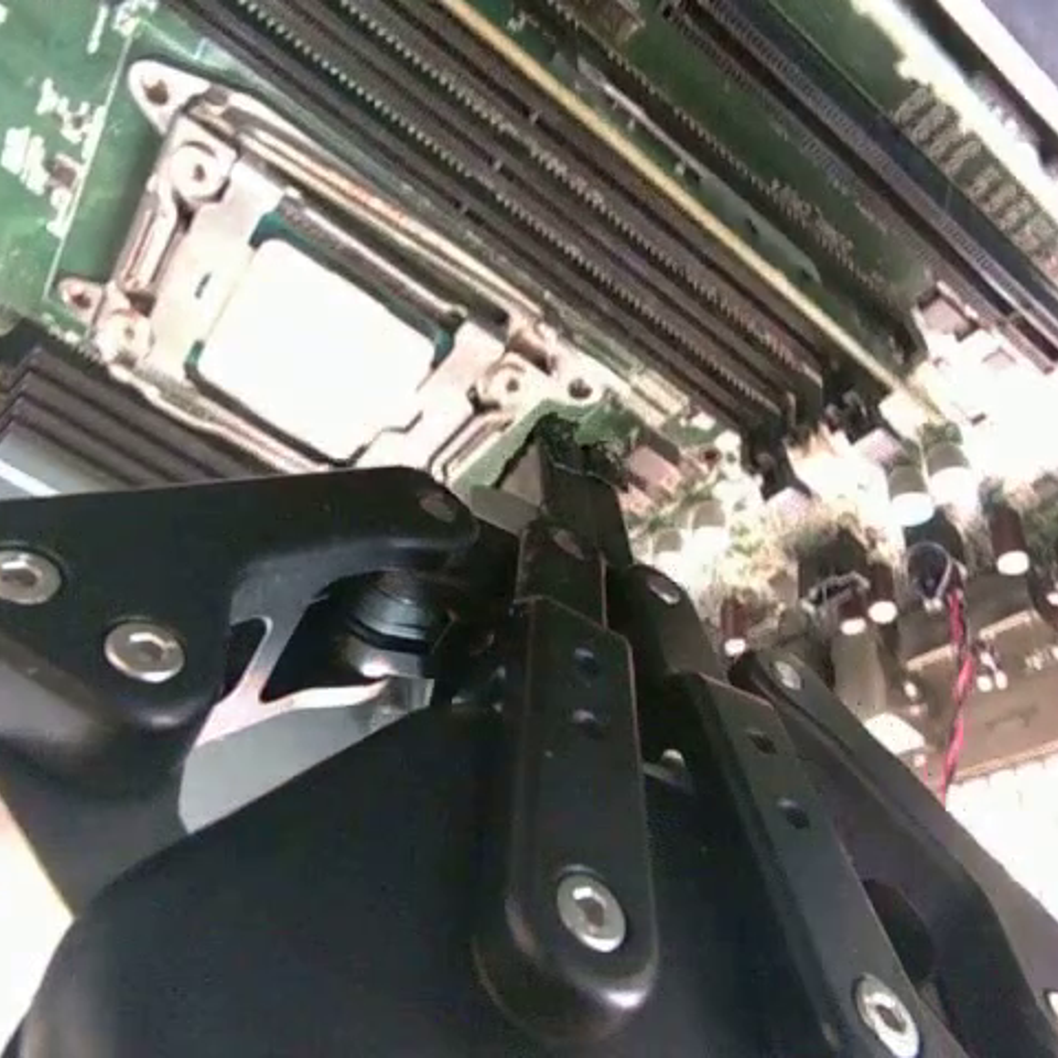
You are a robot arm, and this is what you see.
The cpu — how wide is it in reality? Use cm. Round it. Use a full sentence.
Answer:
In reality, the cpu is 4 cm wide.
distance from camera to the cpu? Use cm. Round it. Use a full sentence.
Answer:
The scene depth at the cpu is 18 cm.
